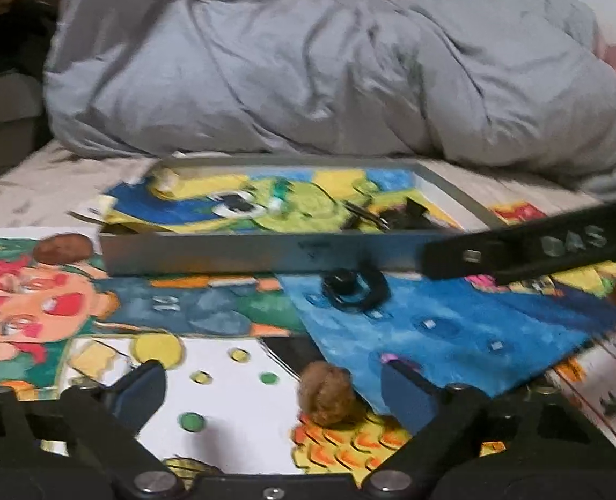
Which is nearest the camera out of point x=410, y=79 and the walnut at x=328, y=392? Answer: The walnut at x=328, y=392
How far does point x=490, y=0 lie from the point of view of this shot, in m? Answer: 0.756 m
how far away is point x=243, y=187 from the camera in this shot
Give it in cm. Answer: 48.8 cm
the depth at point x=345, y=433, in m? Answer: 0.174 m
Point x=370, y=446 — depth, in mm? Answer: 167 mm
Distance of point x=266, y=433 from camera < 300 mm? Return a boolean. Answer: True
